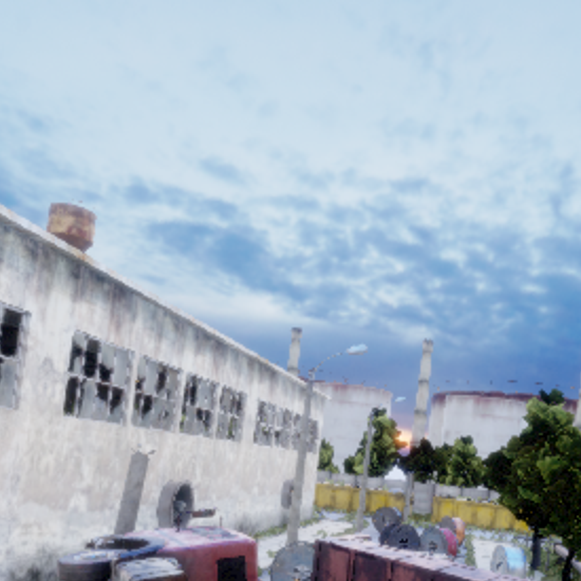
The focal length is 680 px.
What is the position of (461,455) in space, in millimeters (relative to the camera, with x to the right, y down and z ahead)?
(19265, 18593, 72282)

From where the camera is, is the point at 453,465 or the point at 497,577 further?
the point at 453,465

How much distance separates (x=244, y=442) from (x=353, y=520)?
2470 cm

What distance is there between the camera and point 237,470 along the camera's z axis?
34618 mm

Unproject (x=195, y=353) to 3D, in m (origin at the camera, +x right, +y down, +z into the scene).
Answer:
(-3.94, 2.93, 29.23)

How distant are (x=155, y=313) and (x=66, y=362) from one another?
18.6 ft

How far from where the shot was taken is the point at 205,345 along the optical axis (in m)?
30.3

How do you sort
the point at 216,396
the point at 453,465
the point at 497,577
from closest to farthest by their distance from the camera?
the point at 497,577 → the point at 216,396 → the point at 453,465

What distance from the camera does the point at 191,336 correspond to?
1134 inches

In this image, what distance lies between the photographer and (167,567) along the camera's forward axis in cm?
1012

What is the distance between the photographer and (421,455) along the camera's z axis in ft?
242

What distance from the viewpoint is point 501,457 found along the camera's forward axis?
35829 millimetres

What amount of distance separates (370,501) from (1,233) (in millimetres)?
53012

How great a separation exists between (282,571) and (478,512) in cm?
4521

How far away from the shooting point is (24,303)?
61.4 ft

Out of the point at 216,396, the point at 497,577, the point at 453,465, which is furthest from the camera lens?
the point at 453,465

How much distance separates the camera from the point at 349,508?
64070mm

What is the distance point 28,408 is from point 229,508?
17.3 m

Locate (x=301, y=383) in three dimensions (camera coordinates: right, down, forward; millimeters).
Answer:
(807, 6450, 44784)

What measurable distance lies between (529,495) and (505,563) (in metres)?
3.77

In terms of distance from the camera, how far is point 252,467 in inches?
1453
